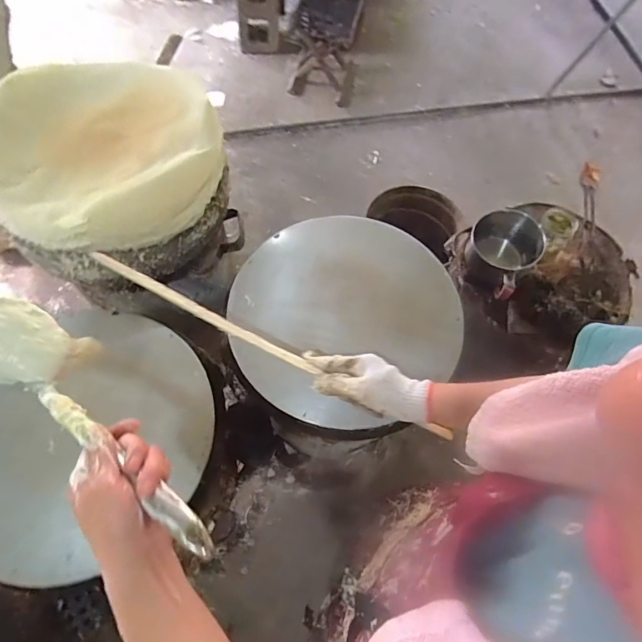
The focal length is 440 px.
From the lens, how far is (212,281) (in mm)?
1029

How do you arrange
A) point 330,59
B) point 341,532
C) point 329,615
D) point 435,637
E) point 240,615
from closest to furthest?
point 435,637, point 329,615, point 240,615, point 341,532, point 330,59

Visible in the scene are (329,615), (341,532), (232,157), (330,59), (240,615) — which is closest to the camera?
(329,615)

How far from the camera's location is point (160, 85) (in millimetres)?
765

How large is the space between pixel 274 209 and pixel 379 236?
3.755 ft

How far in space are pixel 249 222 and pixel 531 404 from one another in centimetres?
166.3

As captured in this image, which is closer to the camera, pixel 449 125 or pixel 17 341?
pixel 17 341

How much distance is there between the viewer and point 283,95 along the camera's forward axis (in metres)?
2.170

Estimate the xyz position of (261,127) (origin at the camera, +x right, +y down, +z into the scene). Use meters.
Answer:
(-0.261, -0.854, 1.995)

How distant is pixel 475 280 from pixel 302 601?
3.286ft

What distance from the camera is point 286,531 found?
4.303ft

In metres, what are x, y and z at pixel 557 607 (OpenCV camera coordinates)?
(0.120, 0.145, 0.215)

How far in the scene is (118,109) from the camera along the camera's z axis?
2.500ft

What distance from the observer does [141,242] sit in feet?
2.355

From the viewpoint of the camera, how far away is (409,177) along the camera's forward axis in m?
1.989

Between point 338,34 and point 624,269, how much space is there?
5.095 feet

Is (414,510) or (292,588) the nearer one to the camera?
(414,510)

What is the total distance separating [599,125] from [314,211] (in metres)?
1.475

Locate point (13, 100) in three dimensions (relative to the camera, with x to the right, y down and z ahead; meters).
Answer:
(-0.488, -0.349, 0.718)

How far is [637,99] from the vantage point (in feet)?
7.384

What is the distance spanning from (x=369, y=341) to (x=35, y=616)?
0.731 meters

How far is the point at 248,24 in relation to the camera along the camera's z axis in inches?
90.38

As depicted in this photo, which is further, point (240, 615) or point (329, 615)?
point (240, 615)
